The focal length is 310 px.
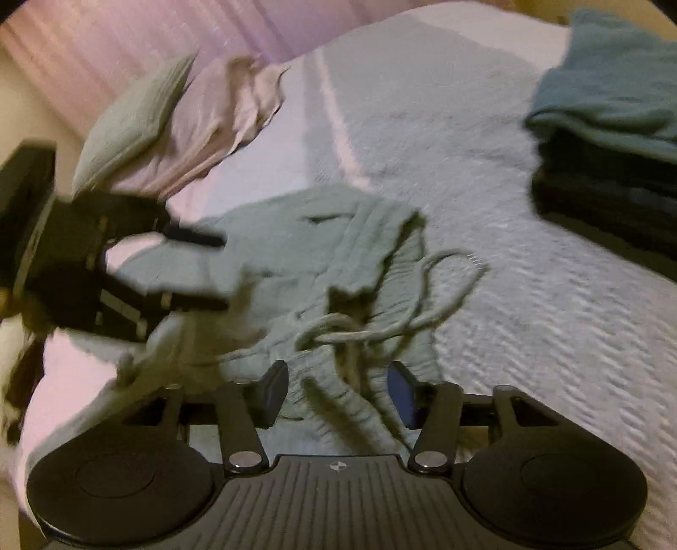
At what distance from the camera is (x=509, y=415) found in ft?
0.220

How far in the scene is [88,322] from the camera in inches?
6.87

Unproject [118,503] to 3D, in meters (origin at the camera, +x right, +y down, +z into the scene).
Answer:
(-0.037, 0.038, 0.035)

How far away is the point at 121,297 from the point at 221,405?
0.533 ft

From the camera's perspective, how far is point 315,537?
0.121 ft

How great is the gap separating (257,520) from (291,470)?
1.4cm

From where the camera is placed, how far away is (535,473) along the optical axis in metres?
0.044

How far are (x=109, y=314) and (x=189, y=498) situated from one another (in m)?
0.197

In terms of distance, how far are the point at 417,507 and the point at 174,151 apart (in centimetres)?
75.7

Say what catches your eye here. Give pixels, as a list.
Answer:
- drawstring (423, 305)
- pale green pillow (135, 123)
- rumpled waistband (372, 253)
- pink crumpled cloth (220, 123)

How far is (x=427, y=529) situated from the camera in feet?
0.121

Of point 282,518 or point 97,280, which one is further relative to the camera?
point 97,280

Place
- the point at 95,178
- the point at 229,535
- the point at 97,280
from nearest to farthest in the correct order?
the point at 229,535, the point at 97,280, the point at 95,178

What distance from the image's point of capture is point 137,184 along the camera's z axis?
24.44 inches

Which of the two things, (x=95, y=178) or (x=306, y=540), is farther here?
(x=95, y=178)

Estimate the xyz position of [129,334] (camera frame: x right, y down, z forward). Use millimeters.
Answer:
(-146, 34, 187)

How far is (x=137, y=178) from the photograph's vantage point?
0.616m

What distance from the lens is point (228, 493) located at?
1.77 inches
